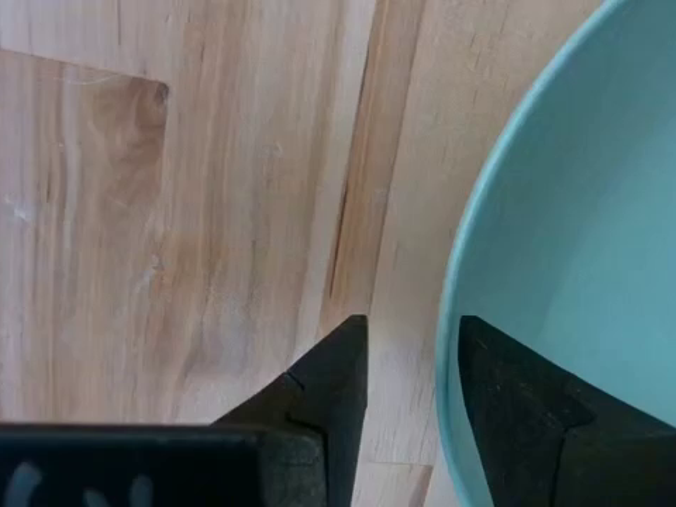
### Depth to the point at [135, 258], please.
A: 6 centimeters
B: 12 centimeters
B: 12 centimeters

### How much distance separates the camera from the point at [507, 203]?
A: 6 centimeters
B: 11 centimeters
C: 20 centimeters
B: 11 centimeters

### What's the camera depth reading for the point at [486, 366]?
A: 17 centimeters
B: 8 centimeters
B: 8 centimeters

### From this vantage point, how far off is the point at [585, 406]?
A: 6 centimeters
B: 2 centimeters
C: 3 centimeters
A: 6 centimeters

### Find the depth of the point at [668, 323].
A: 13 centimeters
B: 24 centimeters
A: 13 centimeters

